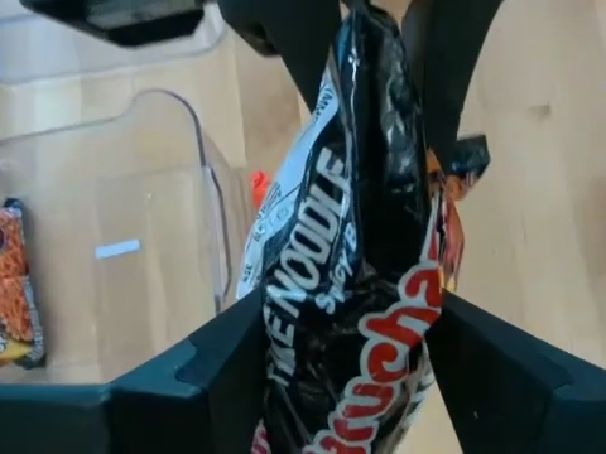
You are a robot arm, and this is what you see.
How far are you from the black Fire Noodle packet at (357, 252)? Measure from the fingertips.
3cm.
